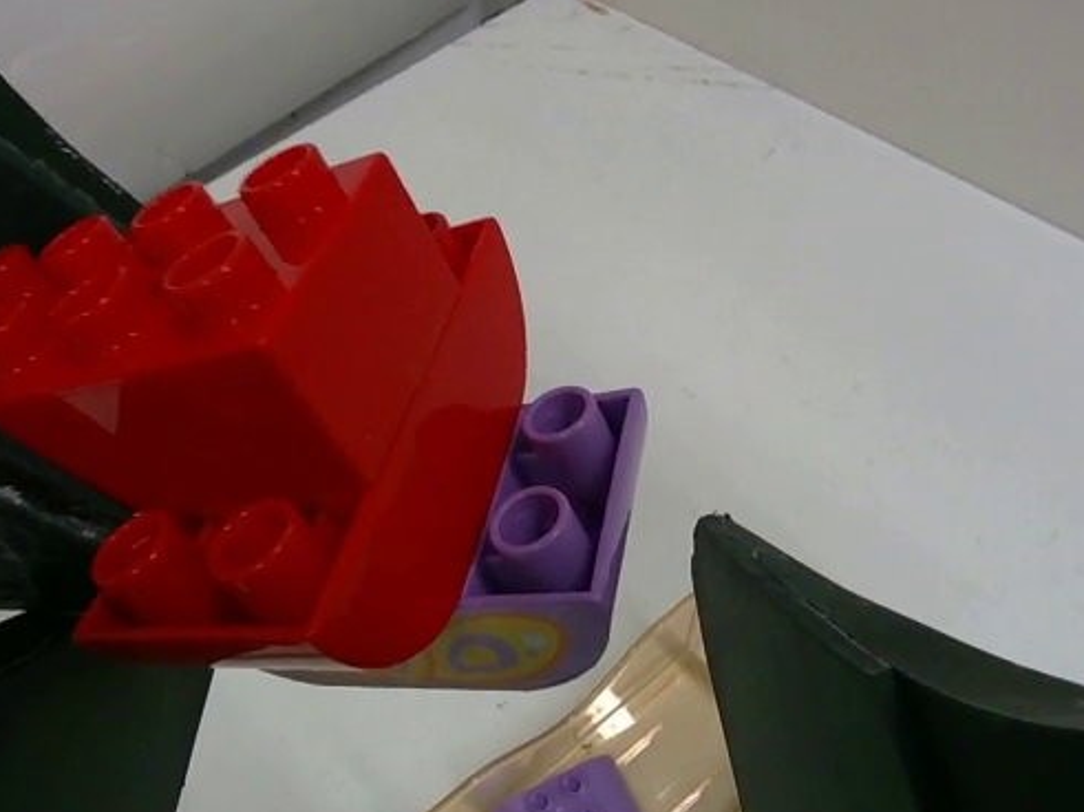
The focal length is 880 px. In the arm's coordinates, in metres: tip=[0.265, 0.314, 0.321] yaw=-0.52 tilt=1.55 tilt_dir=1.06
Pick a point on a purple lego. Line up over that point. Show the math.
Purple lego: at (577, 808)
Spot straight below the gripper: (459, 540)
Offset right in the picture ≈ 0.021 m
Offset up in the picture ≈ 0.029 m (measured parallel to the ground, though from here the point appears below the landing spot)
Picture right, in the arm's axes = (cos(yaw), sin(yaw)) = (cos(-0.52), sin(-0.52)) = (0.868, -0.497)
Picture up, in the arm's axes = (-sin(yaw), cos(yaw)) = (0.497, 0.868)
Move = offset right · picture right + offset up · picture up = 0.021 · (0.868, -0.497) + 0.029 · (0.497, 0.868) = (0.033, 0.015) m
Target = tip + move = (0.265, 0.314) + (0.033, 0.015) = (0.298, 0.329) m
Distance to move = √(0.033² + 0.015²) = 0.036 m
Lined up already (within 0.02 m)? 0.036 ≥ 0.02, so no
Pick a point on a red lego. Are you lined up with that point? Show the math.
Red lego: at (281, 367)
Spot straight below the gripper: (459, 540)
Offset right in the picture ≈ -0.006 m
Offset up in the picture ≈ -0.028 m (measured parallel to the ground, though from here the point appears above the landing spot)
Picture right, in the arm's axes = (cos(yaw), sin(yaw)) = (cos(-0.52), sin(-0.52)) = (0.868, -0.497)
Picture up, in the arm's axes = (-sin(yaw), cos(yaw)) = (0.497, 0.868)
Move = offset right · picture right + offset up · picture up = -0.006 · (0.868, -0.497) + (-0.028) · (0.497, 0.868) = (-0.019, -0.021) m
Target = tip + move = (0.265, 0.314) + (-0.019, -0.021) = (0.246, 0.293) m
Distance to move = √((-0.019)² + (-0.021)²) = 0.028 m
Lined up (within 0.02 m)? 0.028 ≥ 0.02, so no
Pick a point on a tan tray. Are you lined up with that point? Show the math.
Tan tray: at (650, 718)
Spot straight below the gripper: (459, 540)
Offset right in the picture ≈ 0.059 m
Offset up in the picture ≈ 0.074 m (measured parallel to the ground, though from here the point appears below the landing spot)
Picture right, in the arm's axes = (cos(yaw), sin(yaw)) = (cos(-0.52), sin(-0.52)) = (0.868, -0.497)
Picture up, in the arm's axes = (-sin(yaw), cos(yaw)) = (0.497, 0.868)
Move = offset right · picture right + offset up · picture up = 0.059 · (0.868, -0.497) + 0.074 · (0.497, 0.868) = (0.088, 0.035) m
Target = tip + move = (0.265, 0.314) + (0.088, 0.035) = (0.353, 0.349) m
Distance to move = √(0.088² + 0.035²) = 0.095 m
Lined up (within 0.02 m)? 0.095 ≥ 0.02, so no
